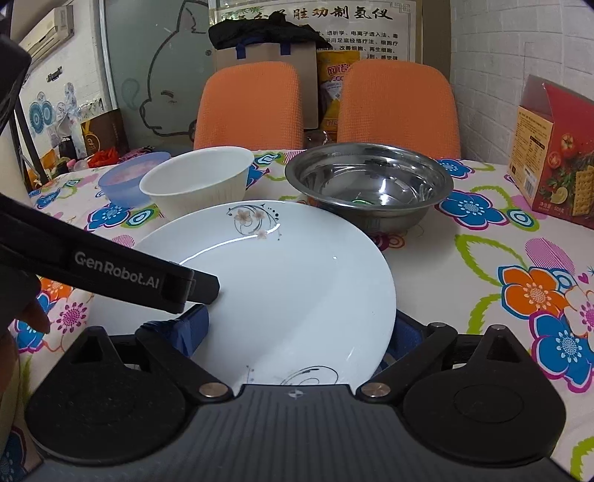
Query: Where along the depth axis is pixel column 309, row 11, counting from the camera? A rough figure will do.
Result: 89 cm
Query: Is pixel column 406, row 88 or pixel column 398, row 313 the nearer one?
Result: pixel column 398, row 313
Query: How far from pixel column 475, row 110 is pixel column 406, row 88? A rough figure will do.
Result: 33 cm
